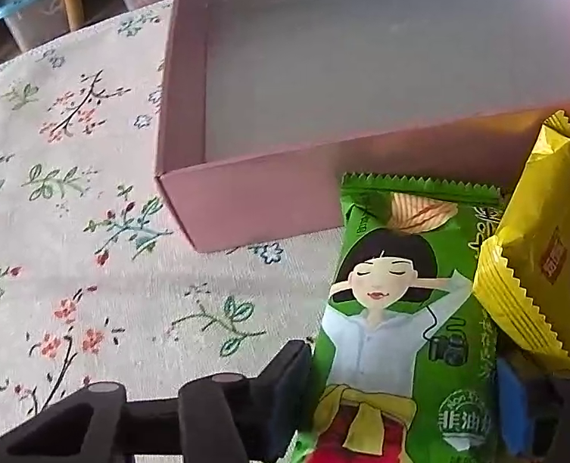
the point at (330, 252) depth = 0.209 metres
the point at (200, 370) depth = 0.190 metres
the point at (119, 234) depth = 0.235 metres
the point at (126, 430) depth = 0.090 metres
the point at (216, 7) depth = 0.319 metres
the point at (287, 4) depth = 0.320 metres
